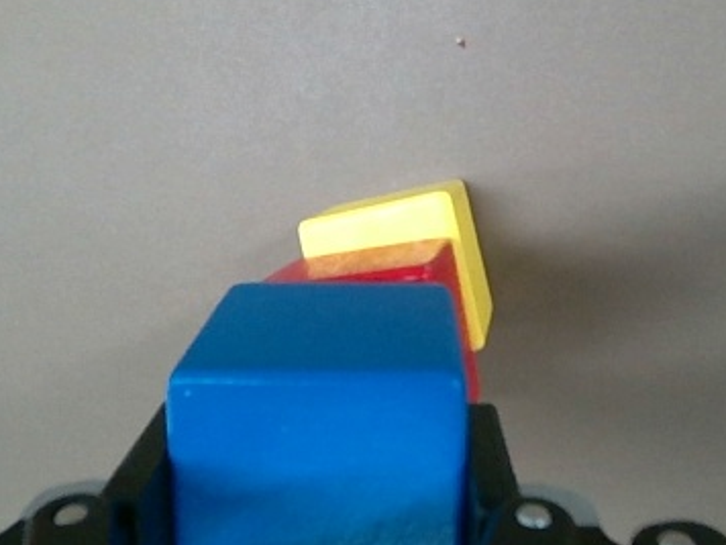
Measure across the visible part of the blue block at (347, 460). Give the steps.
True size ≈ 5.0 cm
Edge pixels: (170, 460), (468, 460)
Size in pixels = 468 - 170 = 298 px
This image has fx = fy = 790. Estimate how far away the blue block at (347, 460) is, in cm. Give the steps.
Depth = focal length × true size / size in pixels = 790 × 5.0 / 298 = 13.3 cm
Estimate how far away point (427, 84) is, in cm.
28.6
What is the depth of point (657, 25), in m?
0.272
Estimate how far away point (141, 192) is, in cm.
30.7
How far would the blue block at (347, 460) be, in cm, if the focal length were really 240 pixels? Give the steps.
Depth = focal length × true size / size in pixels = 240 × 5.0 / 298 = 4.0 cm
